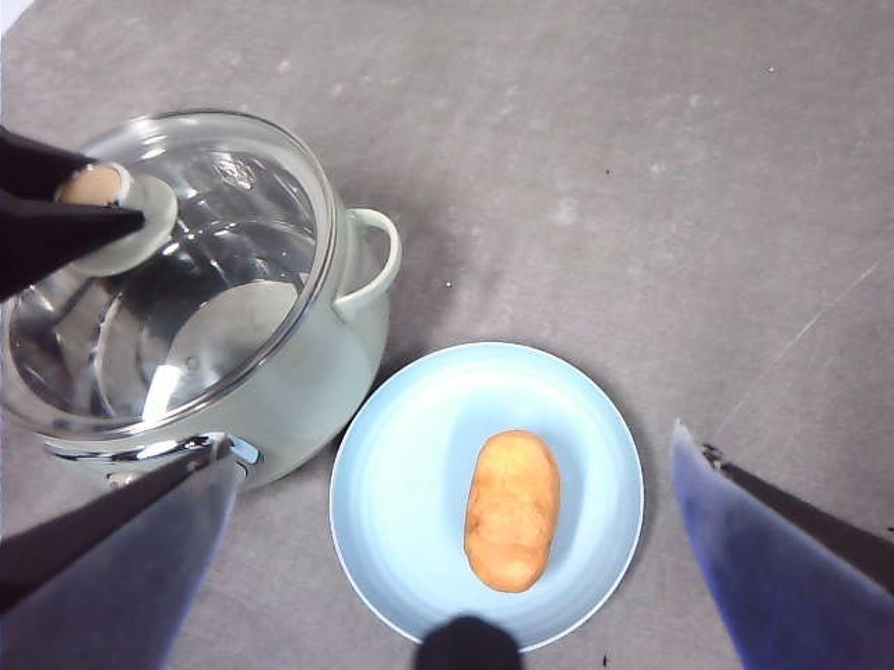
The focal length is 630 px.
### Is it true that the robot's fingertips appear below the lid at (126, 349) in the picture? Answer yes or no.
Yes.

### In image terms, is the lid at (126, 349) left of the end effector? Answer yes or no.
yes

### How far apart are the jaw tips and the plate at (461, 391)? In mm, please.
My estimate: 320 mm.

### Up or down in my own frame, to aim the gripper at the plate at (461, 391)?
You'd move down.

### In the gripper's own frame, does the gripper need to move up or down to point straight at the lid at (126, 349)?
You'd move down.

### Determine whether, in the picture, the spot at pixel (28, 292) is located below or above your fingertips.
The spot at pixel (28, 292) appears above the fingertips in the picture.

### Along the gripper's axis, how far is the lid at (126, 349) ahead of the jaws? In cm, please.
Roughly 32.6 cm.

